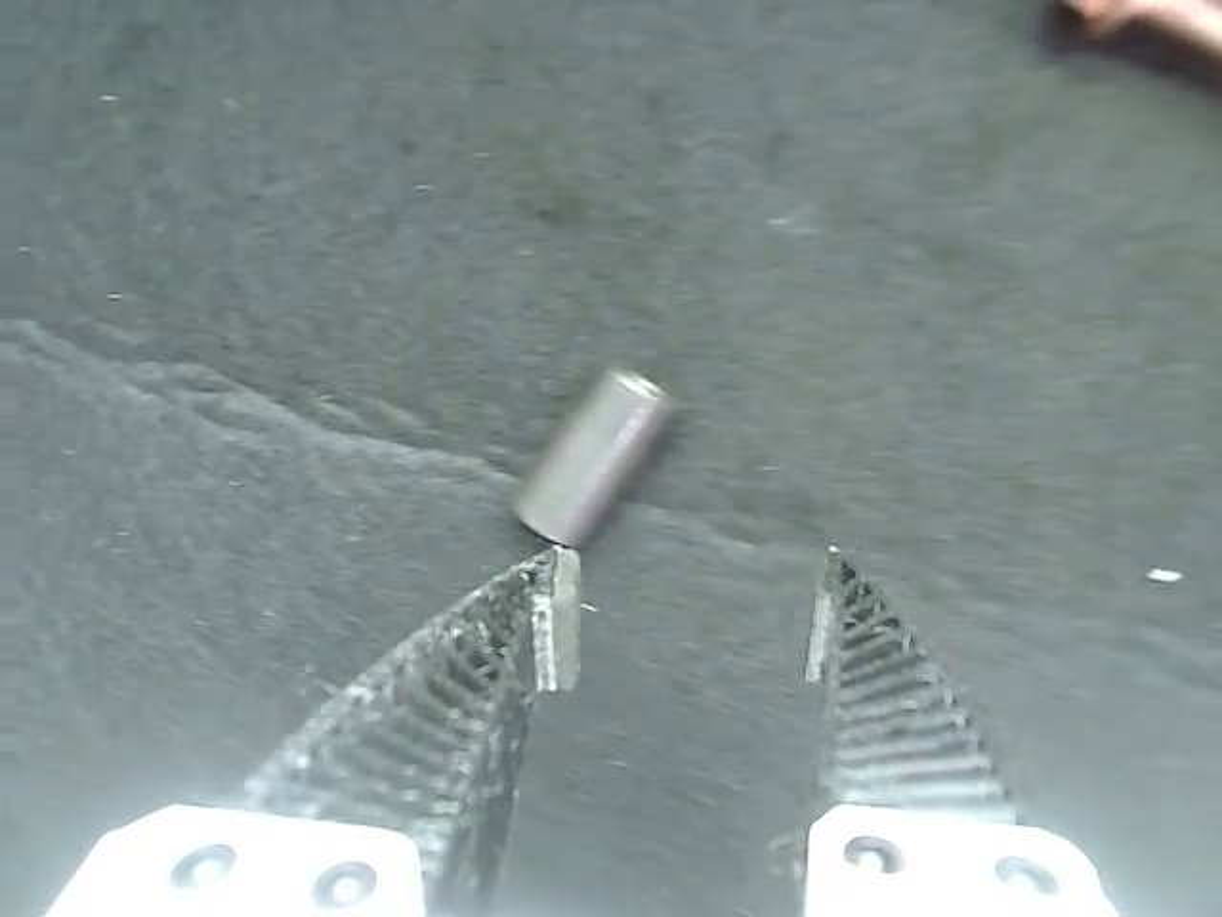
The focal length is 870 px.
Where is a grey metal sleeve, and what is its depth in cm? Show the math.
Location: (604, 440)
Edge pixels: (542, 533), (645, 379)
Span in the image = sqrt((645 - 542)**2 + (533 - 379)**2) = 185 px
True span ~ 4.2 cm
Distance = focal length * true span / span in the image = 870 * 4.2 / 185 = 19.8 cm
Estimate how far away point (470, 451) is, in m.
0.205
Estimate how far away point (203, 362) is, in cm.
21.8
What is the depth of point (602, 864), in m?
0.208
